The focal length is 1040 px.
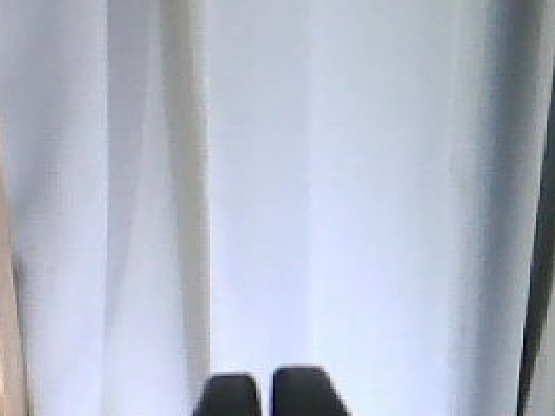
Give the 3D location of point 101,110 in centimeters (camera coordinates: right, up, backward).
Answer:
(-15.1, 8.4, -89.4)

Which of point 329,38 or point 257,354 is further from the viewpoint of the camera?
point 257,354

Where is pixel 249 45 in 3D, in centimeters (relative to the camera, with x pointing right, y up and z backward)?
(-2.2, 12.9, -82.3)

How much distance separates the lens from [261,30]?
2.710ft

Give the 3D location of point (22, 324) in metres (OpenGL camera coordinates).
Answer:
(-0.228, -0.104, -0.930)

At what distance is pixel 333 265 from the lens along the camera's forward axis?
3.056 ft

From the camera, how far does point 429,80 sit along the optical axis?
33.97 inches

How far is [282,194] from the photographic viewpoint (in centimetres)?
89.2

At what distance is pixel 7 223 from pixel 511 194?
18.65 inches

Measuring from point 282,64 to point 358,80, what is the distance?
66 millimetres

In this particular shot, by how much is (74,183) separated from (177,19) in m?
0.19

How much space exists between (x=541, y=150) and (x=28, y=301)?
1.607 ft

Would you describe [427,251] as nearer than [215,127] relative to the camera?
No

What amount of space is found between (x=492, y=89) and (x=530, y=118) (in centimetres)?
5.6

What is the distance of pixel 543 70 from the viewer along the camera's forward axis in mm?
939

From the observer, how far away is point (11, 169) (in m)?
0.89

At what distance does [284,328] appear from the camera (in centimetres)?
93.9

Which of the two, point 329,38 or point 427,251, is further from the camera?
point 427,251

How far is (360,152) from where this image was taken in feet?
2.92

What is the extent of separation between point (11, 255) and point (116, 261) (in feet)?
0.32

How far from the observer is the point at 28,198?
90.2 cm
